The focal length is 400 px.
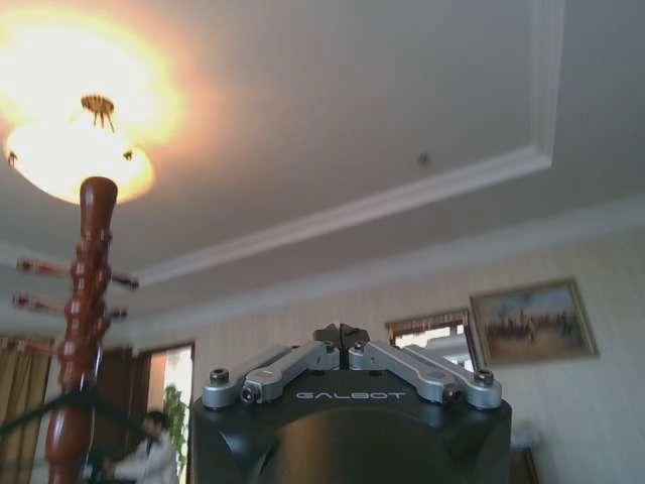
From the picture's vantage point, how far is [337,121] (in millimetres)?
2164

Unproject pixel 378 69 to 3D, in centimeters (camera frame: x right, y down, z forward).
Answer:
(28.5, -82.9, 184.9)

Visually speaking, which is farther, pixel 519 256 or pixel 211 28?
pixel 519 256

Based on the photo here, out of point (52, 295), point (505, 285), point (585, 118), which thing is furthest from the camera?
point (52, 295)

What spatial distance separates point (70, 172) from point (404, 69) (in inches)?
62.36

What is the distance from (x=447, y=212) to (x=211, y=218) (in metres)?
1.825

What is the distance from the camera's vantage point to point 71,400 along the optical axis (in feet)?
2.575

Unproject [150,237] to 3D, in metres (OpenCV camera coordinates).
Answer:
(-1.392, -0.064, 3.277)

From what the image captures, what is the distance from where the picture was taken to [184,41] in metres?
1.630

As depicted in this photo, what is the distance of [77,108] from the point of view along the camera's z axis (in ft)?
6.253

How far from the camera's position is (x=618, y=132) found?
7.408 ft

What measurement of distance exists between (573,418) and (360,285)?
2.007m

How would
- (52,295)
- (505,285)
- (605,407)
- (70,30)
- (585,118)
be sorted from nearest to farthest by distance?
(70,30) < (585,118) < (605,407) < (505,285) < (52,295)

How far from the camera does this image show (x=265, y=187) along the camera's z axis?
2708 mm

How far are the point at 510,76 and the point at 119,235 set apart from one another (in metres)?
2.949

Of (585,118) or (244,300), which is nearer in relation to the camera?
(585,118)

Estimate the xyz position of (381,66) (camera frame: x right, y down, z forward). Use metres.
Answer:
(0.296, -0.835, 1.831)

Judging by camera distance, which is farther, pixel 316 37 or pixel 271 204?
pixel 271 204

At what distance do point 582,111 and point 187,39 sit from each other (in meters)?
1.986

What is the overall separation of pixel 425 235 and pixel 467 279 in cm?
57.1

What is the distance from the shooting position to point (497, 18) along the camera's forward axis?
1.645 metres

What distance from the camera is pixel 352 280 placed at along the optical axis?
3.997m

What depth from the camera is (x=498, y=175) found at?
262.8 cm
